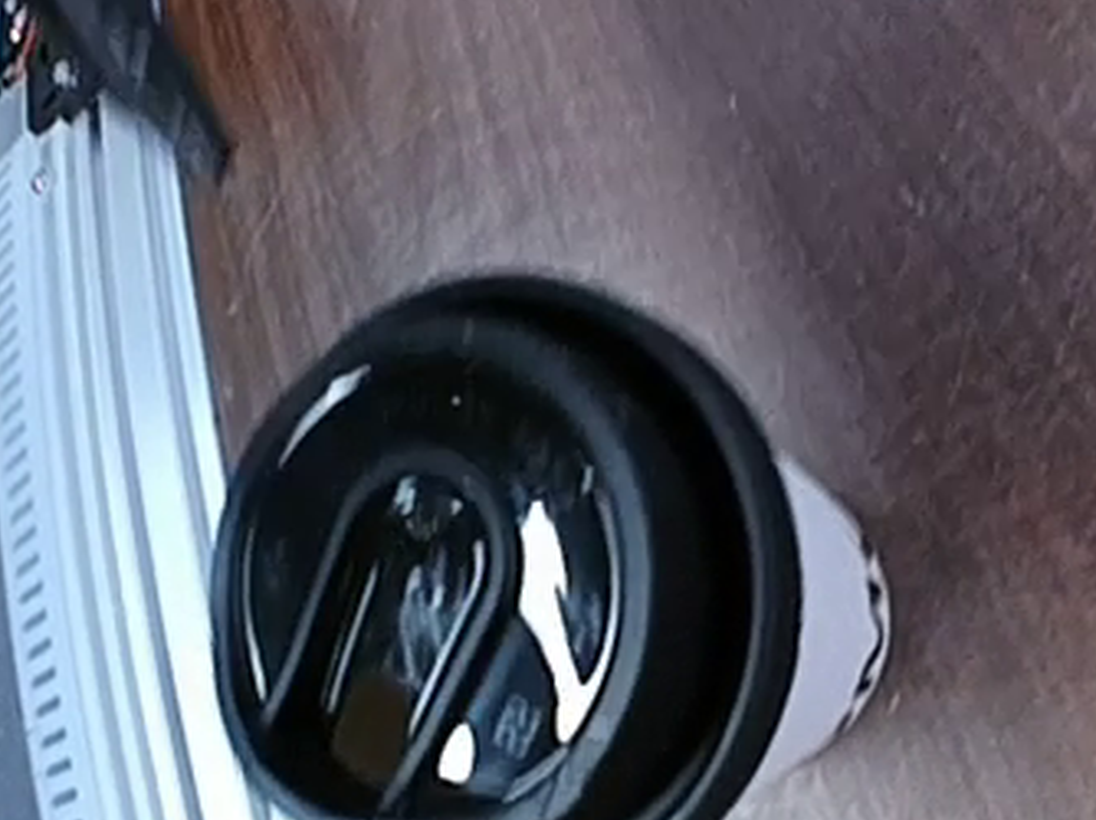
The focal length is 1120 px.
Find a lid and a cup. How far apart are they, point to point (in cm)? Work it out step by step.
Lid: at (464, 621), depth ~ 13.2 cm
Cup: at (536, 605), depth ~ 12.7 cm
Gap in the image plane ~ 0.9 cm
Depth gap = 13.2 - 12.7 = 0.5 cm
Distance = sqrt(gap in the image plane**2 + depth gap**2) = sqrt(0.9**2 + 0.5**2) = 1.0 cm
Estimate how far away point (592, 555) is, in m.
0.125
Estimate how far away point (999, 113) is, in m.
0.229
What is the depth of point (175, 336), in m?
0.362
